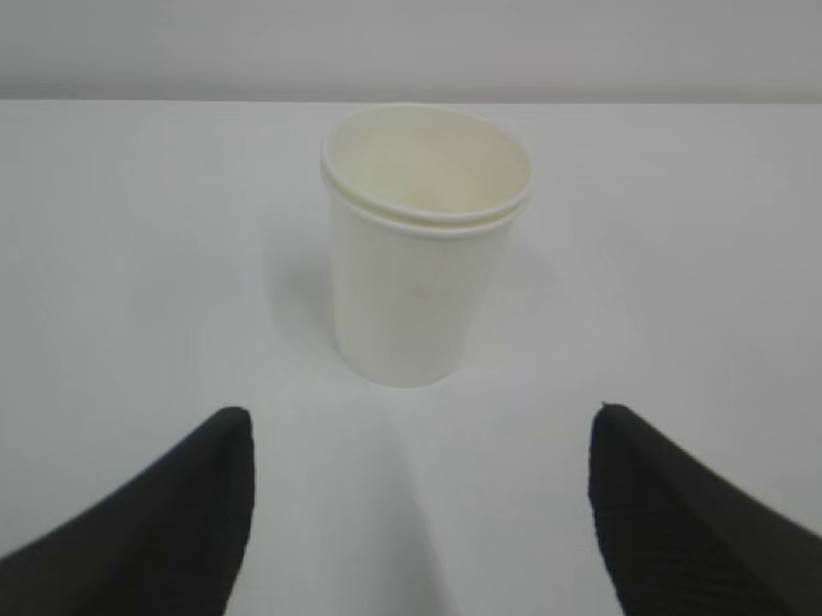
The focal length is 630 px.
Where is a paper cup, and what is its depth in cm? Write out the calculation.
Location: (429, 182)
Edge pixels: (427, 105), (427, 383)
Size in pixels = 383 - 105 = 278 px
Actual size ≈ 10.7 cm
Depth = focal length × actual size / size in pixels = 630 × 10.7 / 278 = 24.2 cm
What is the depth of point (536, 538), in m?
0.21
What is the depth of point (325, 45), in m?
0.43
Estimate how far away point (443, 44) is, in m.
0.45
